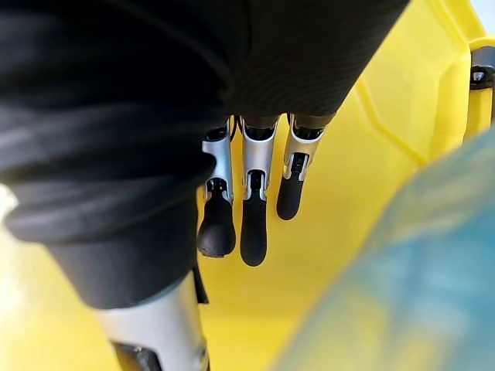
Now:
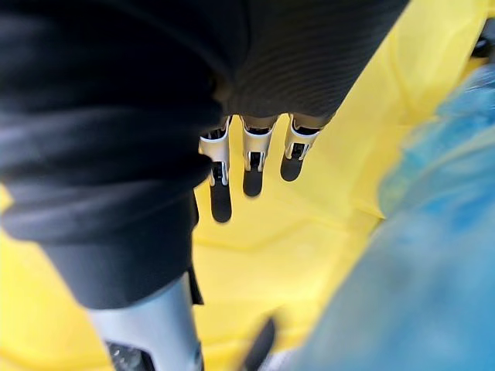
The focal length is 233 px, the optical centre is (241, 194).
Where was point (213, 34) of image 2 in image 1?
on the gripper
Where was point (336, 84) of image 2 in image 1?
on the gripper
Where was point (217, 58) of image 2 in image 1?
on the gripper
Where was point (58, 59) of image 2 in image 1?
on the gripper
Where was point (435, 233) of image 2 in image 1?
out of view
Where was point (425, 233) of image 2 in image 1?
out of view
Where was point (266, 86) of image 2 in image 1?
on the gripper
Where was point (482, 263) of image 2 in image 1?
out of view
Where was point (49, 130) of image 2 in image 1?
on the gripper
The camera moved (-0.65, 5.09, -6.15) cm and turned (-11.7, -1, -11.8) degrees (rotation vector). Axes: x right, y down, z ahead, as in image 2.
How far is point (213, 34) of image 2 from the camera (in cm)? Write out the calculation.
Match in image 1: it moves with the camera, so can't triangulate
Estimated depth ≈ 4.5 cm
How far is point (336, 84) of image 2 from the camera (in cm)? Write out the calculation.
Match in image 1: it moves with the camera, so can't triangulate
Estimated depth ≈ 7.1 cm
